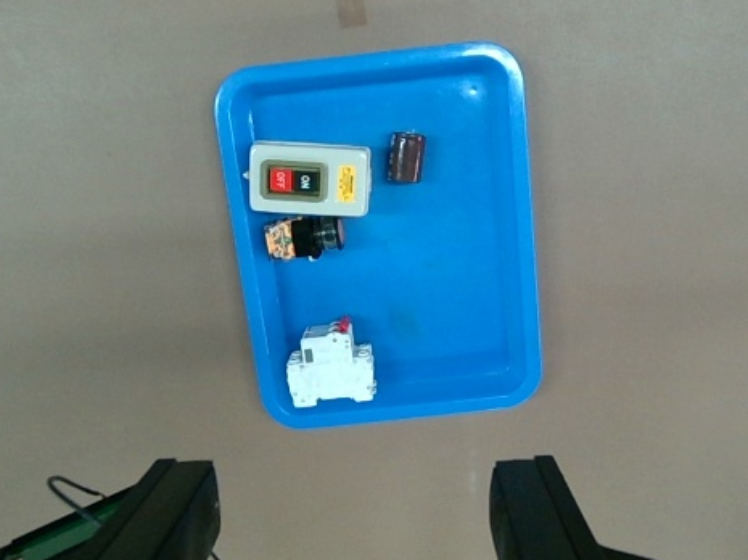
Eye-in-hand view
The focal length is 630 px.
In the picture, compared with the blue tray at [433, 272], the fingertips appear lower.
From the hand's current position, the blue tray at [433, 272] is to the right.
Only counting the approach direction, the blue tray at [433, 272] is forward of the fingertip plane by 0.43 metres.
